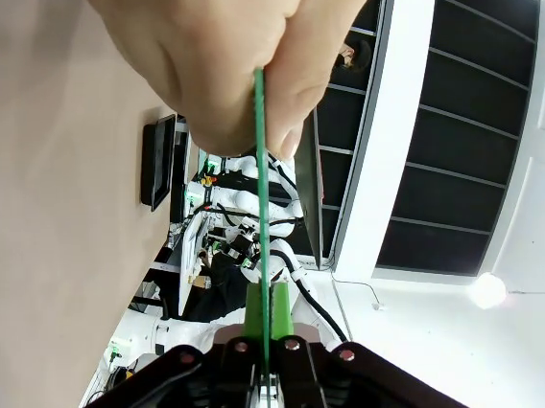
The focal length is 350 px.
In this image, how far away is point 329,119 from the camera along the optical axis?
475.3 centimetres

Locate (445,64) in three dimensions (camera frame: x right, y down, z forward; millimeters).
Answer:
(2510, -2029, 4335)

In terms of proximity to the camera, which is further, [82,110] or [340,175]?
[340,175]

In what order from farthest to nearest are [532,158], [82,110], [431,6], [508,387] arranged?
[532,158]
[431,6]
[508,387]
[82,110]

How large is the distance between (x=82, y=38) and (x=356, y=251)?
519.9 centimetres

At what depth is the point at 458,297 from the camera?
5167 millimetres

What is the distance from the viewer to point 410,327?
4365 millimetres

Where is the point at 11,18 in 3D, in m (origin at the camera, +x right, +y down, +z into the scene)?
(-0.208, -0.149, 0.191)

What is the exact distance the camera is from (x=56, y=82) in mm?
292

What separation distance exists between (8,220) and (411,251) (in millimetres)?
5880

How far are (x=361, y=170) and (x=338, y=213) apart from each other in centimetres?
83.6

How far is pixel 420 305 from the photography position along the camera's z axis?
192.70 inches

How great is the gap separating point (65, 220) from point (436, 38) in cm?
519.4

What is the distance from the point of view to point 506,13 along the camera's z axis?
155.20 inches

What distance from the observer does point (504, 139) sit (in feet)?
15.549

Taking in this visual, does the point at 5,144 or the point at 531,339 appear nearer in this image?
the point at 5,144

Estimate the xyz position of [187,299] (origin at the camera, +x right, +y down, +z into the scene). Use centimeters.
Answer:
(-60.1, 67.5, 235.1)

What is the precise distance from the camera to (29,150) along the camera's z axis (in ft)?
0.882

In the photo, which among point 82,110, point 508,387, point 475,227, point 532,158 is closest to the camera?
point 82,110

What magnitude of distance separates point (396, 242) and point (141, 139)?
5.358m

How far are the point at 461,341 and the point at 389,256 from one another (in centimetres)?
188.7

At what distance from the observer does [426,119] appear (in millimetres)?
4655

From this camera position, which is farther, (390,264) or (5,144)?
(390,264)
